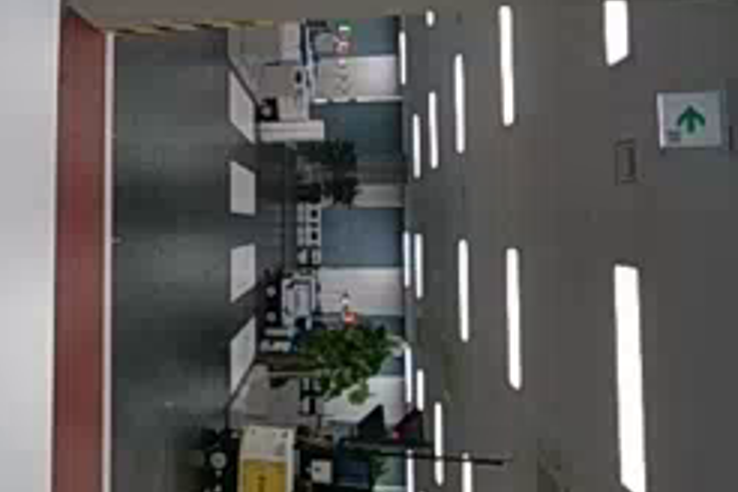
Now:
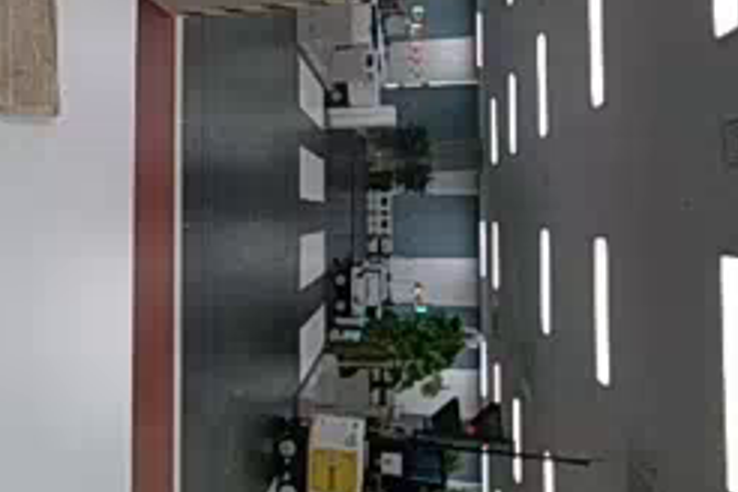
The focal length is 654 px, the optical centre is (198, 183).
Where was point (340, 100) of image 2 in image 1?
[270, 115]
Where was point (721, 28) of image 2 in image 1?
[612, 57]
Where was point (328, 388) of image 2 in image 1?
[259, 399]
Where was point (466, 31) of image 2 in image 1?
[391, 49]
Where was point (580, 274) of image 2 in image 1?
[494, 284]
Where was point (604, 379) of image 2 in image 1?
[515, 383]
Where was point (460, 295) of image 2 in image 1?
[386, 305]
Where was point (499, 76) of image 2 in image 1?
[421, 94]
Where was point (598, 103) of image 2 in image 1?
[509, 122]
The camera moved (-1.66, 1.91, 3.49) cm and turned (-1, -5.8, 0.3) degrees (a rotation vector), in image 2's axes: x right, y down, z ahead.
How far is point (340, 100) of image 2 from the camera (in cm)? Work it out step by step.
Match in image 1: (270, 115)
Lens distortion: small
Without the rotation = (270, 115) rotated by (1, 5.8, -0.3) degrees = (338, 102)
Disparity in x = 338 − 340 = -2 px, too small to triangulate
Estimated depth ≈ 897.3 cm
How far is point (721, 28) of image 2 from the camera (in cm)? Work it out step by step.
Match in image 1: (612, 57)
Lens distortion: small
Without the rotation = (612, 57) rotated by (1, 5.8, -0.3) degrees = (713, 33)
Disparity in x = 713 − 721 = -8 px, too small to triangulate
Estimated depth ≈ 342.6 cm
